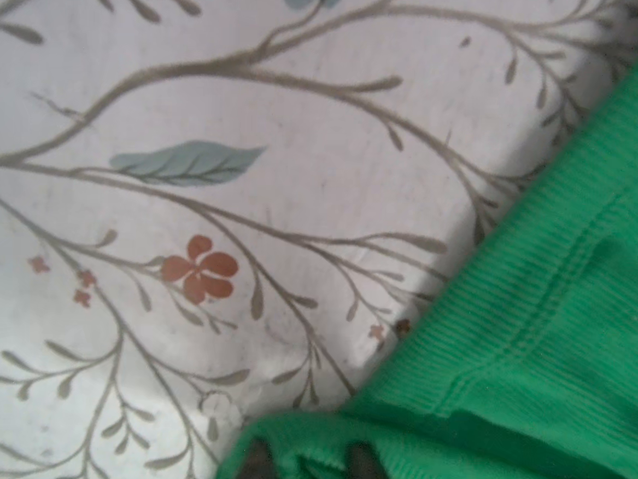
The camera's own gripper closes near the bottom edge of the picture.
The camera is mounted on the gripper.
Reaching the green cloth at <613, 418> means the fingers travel 76 mm to the right, 11 mm up and 2 mm forward.
